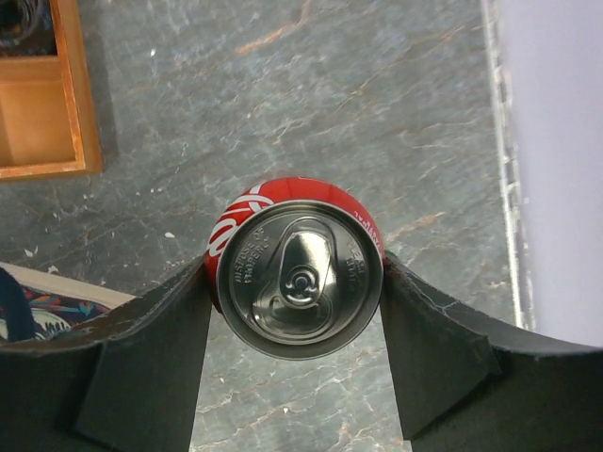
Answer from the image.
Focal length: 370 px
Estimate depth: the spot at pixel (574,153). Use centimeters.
The spot at pixel (574,153) sits about 40.4 cm away.

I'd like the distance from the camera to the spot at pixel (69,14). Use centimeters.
It's 31.1 cm away.

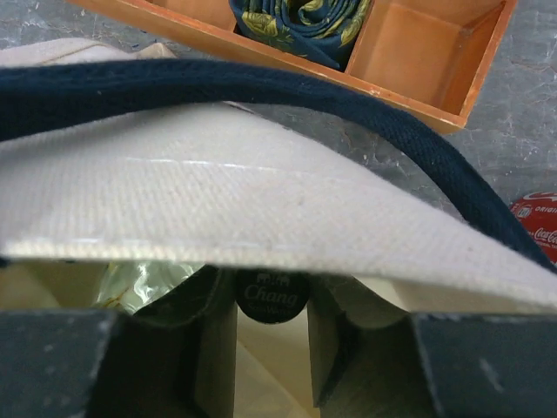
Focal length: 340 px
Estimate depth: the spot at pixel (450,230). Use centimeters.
The spot at pixel (450,230) sits about 6.8 cm away.

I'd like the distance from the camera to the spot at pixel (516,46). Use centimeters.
It's 26.9 cm away.

